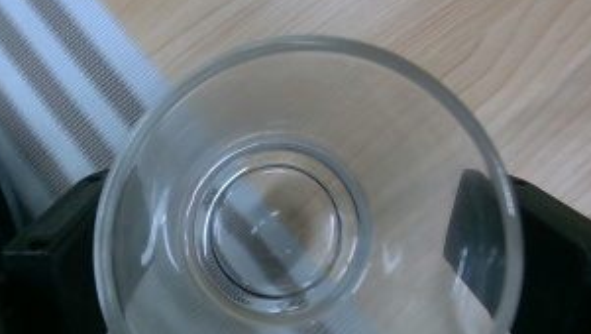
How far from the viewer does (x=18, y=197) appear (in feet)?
0.588

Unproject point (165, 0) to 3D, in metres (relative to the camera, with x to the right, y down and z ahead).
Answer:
(-0.059, -0.075, 0.190)

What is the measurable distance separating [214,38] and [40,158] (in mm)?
95

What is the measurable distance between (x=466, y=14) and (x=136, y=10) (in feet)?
0.478

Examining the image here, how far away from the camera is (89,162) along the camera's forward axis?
181 millimetres

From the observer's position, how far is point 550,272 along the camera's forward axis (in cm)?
7.5

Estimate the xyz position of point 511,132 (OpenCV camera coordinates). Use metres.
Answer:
(0.089, -0.014, 0.185)

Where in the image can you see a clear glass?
[305, 234]

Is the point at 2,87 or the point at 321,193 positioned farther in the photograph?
the point at 2,87

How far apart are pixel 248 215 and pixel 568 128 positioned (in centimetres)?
13.9

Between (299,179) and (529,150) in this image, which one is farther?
(529,150)

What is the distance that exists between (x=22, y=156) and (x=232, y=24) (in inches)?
4.38

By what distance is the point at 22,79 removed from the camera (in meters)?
0.185

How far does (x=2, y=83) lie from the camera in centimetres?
18.5

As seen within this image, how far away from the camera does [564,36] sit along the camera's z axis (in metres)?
0.191

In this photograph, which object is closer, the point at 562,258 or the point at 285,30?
the point at 562,258

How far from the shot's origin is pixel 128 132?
0.600 feet

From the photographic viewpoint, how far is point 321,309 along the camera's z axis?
0.140m
